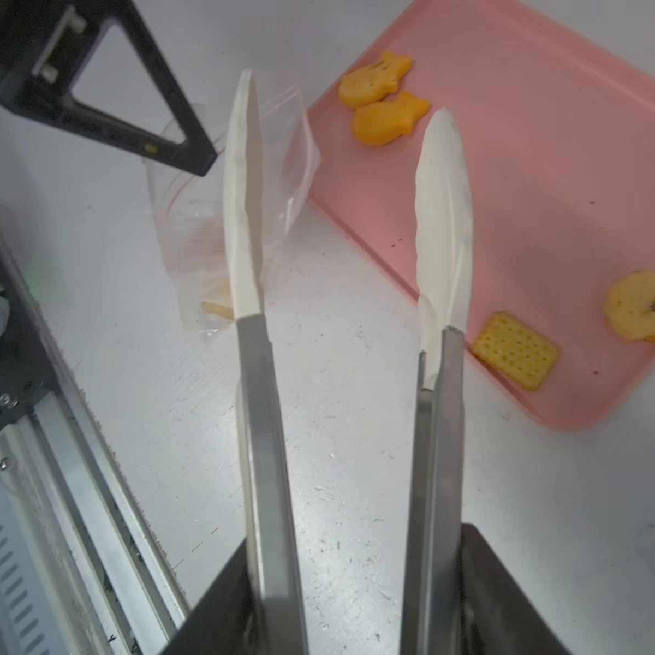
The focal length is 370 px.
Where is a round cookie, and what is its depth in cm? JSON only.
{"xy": [644, 308], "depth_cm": 22.2}
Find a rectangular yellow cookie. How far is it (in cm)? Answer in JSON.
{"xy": [509, 344], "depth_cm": 23.6}
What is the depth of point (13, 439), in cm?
30.5
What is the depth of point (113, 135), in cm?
17.0
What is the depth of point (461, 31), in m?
0.311
